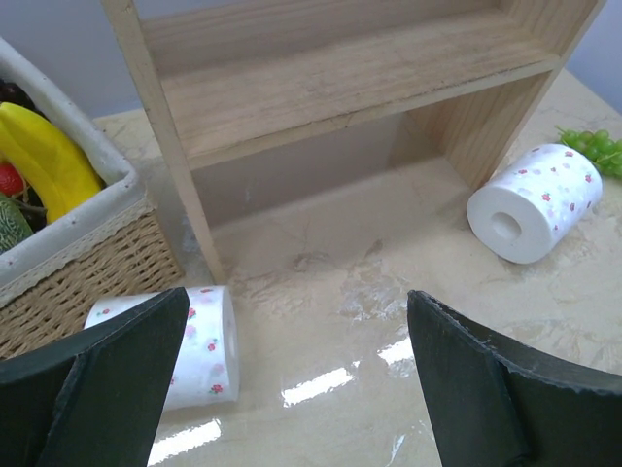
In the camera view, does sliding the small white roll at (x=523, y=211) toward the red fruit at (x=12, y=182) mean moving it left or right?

Left.

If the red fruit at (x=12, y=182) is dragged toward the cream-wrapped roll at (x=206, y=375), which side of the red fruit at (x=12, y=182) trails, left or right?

Left.

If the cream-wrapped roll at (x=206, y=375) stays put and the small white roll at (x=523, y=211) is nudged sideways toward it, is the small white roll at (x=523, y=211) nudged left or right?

Left.

